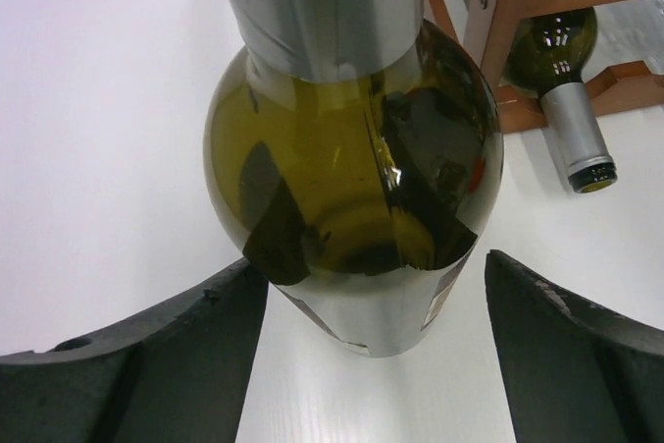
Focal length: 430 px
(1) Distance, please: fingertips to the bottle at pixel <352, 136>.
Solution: Approx. 3.0 inches
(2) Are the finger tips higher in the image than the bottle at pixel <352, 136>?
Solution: No
